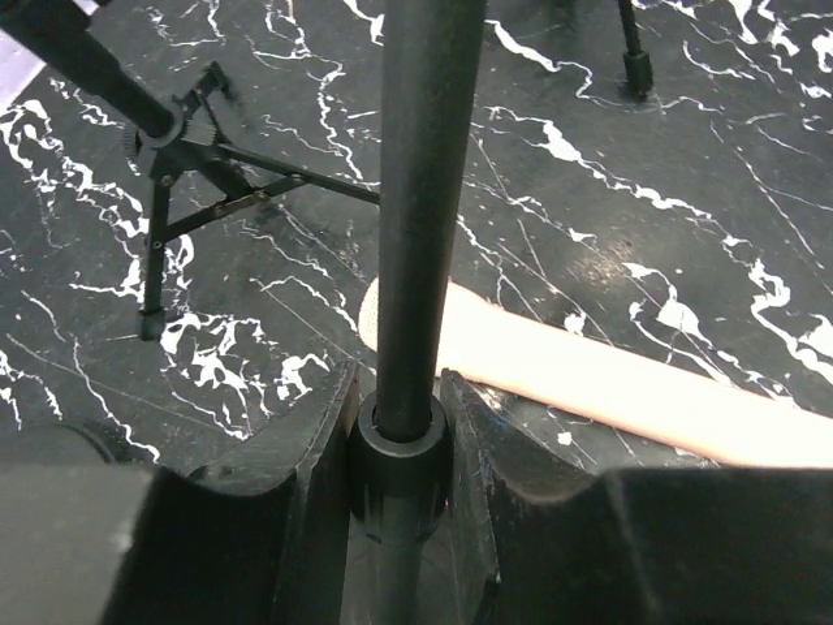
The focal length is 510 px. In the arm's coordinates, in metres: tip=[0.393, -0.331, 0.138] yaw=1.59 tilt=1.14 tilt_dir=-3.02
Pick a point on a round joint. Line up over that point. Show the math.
Round joint: pixel (388, 469)
Spot straight below the gripper: (452, 410)
Error right in the picture ≈ 0.006 m (as if seen from straight overhead; perspective puts the point's pixel left of the landing spot)
Error up in the picture ≈ -0.024 m
Picture right, in the arm's axes = (cos(yaw), sin(yaw)) = (cos(1.59), sin(1.59)) = (-0.019, 1.000)
Picture up, in the arm's axes = (-sin(yaw), cos(yaw)) = (-1.000, -0.019)
Move = error right × picture right + error up × picture up = 0.006 × (-0.019, 1.000) + (-0.024) × (-1.000, -0.019) = (0.024, 0.006) m
Target = tip + move = (0.393, -0.331) + (0.024, 0.006) = (0.417, -0.325) m
Distance to move = √(0.024² + 0.006²) = 0.025 m
Already lined up (within 0.02 m)? 0.025 ≥ 0.02, so no
